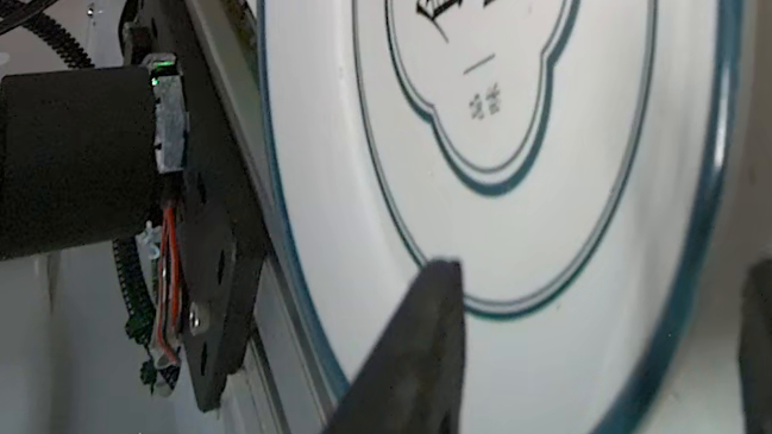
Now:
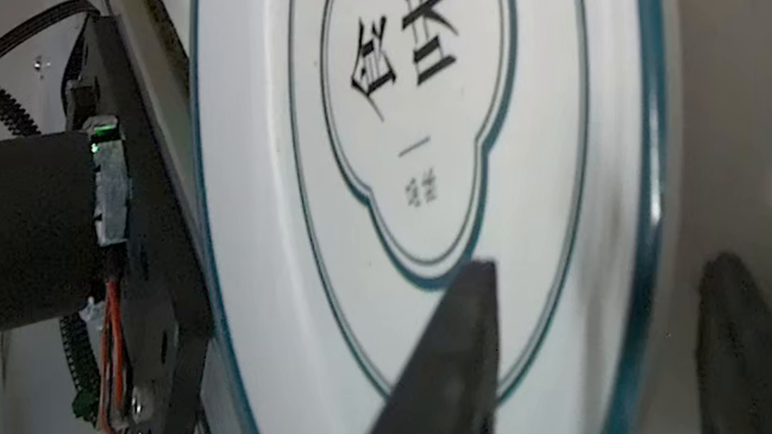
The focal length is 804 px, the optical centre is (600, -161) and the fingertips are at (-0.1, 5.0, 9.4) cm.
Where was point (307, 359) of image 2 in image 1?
[374, 256]
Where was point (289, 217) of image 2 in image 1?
[353, 134]
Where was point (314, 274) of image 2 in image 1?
[375, 187]
